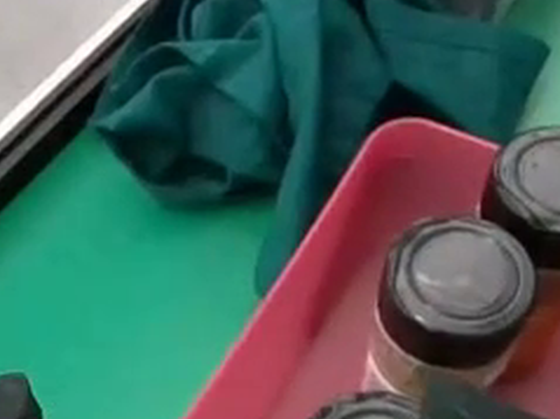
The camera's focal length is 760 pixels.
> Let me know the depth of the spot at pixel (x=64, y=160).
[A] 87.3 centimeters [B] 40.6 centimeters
B
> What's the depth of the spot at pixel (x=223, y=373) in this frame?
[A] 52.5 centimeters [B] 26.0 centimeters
B
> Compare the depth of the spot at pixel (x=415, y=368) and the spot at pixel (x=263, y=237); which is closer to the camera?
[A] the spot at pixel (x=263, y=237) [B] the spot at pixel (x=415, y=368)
B
